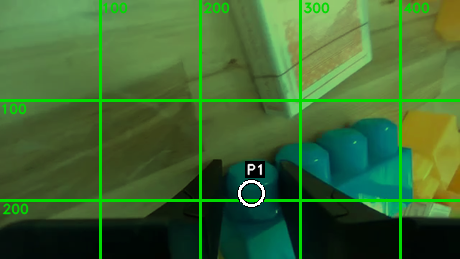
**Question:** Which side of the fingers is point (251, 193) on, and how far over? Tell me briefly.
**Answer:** Relative to the jaws, the side-to-side position of point (251, 193) is 0.2 centimeters to the left.

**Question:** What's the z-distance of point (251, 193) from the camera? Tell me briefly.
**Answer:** The distance between the lens and point (251, 193) is 9.2 centimeters.

